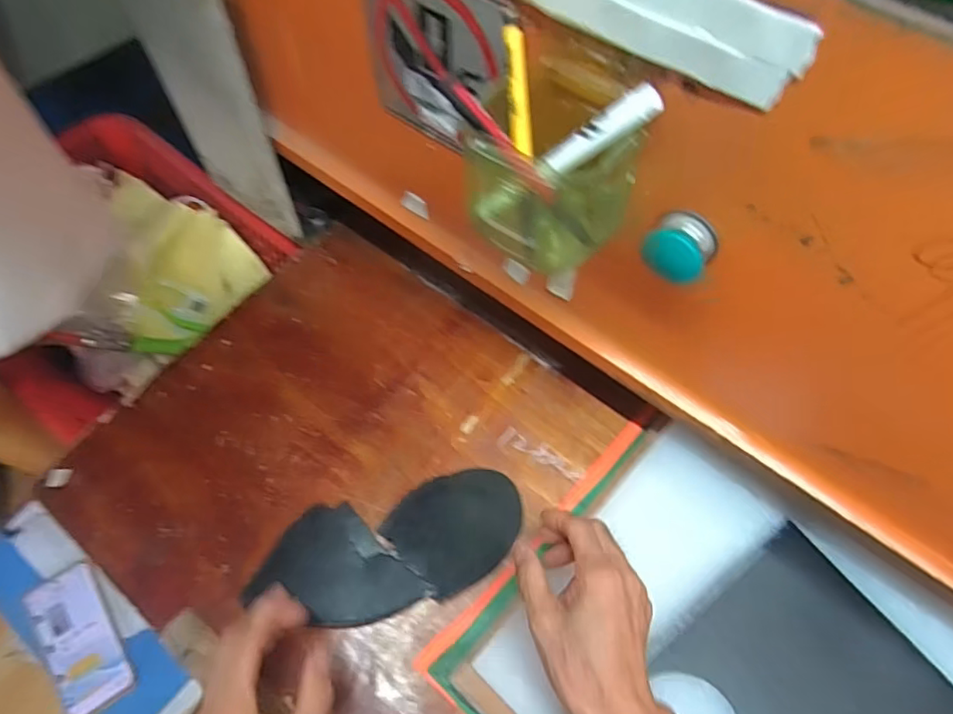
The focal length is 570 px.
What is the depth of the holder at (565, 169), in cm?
34.1
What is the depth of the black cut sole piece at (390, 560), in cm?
52.2
